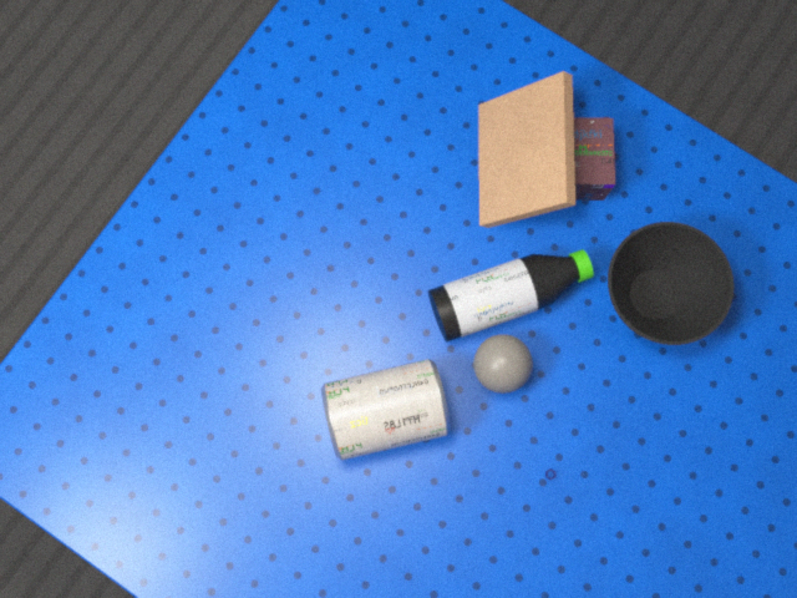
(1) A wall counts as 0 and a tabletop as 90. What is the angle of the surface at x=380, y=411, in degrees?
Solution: ~83°
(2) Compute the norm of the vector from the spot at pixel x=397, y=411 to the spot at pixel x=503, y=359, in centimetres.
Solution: ~11 cm
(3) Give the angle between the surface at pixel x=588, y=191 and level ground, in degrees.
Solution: ~90°
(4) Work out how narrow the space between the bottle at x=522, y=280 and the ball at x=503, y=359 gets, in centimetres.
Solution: ~1 cm
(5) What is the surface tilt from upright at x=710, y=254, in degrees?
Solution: ~21°
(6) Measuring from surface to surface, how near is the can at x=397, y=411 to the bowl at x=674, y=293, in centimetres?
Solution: ~18 cm
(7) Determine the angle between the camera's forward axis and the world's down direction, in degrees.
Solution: ~11°
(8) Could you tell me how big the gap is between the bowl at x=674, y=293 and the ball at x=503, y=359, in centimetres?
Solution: ~9 cm
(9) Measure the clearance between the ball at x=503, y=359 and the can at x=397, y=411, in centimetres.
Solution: ~4 cm
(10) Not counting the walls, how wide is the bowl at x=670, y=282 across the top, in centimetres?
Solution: ~11 cm
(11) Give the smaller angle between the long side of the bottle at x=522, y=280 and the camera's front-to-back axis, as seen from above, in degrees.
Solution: ~70°
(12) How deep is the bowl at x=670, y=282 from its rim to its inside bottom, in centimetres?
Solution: ~6 cm
